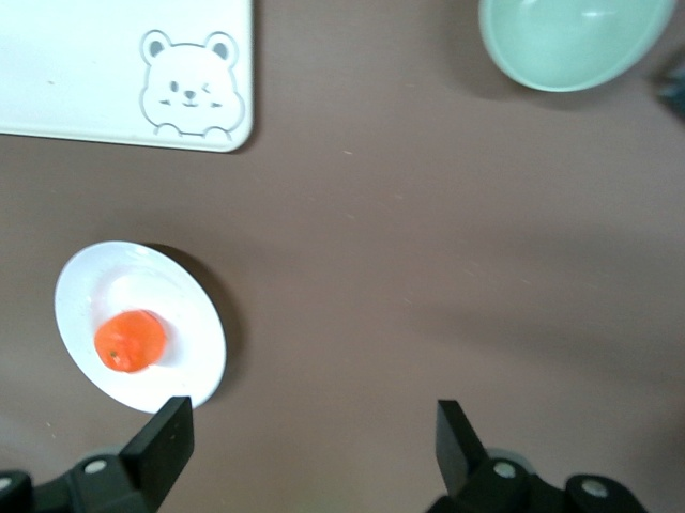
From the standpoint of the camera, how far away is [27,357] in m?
0.590

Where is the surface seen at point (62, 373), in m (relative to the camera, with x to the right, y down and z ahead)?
(-0.403, 0.165, 0.585)

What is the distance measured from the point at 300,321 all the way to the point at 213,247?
13.0cm

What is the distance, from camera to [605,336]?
408 mm

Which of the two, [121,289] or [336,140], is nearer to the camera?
[336,140]

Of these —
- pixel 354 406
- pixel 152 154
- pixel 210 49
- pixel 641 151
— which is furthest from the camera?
pixel 354 406

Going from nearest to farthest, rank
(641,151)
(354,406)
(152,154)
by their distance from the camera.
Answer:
1. (641,151)
2. (152,154)
3. (354,406)

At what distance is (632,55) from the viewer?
29.6 centimetres

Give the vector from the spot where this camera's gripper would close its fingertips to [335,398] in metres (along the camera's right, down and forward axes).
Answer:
(-0.001, 0.108, 0.333)

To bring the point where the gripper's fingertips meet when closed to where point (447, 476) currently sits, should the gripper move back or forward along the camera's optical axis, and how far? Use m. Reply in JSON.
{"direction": "back", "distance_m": 0.032}

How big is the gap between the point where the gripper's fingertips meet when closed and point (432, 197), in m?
0.284

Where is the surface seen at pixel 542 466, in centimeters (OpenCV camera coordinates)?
(22.3, 23.7, 46.5)

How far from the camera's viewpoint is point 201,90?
0.415m

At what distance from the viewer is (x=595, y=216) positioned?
0.377 m

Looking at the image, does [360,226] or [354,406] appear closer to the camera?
[360,226]

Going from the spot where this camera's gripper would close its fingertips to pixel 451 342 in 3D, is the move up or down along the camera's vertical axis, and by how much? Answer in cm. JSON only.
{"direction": "down", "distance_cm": 3.1}

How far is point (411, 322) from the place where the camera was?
447 millimetres

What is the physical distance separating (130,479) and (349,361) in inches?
15.09

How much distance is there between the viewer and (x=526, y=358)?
1.416ft

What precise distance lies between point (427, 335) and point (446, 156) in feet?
0.617

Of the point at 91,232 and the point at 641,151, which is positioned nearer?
the point at 641,151

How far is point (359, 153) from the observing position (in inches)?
15.94

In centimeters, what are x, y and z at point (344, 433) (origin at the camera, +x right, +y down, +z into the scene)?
(-0.1, 21.7, 51.0)

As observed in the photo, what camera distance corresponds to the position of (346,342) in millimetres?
471

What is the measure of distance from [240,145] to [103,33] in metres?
0.180

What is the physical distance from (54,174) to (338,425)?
45.6cm

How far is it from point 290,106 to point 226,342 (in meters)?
0.288
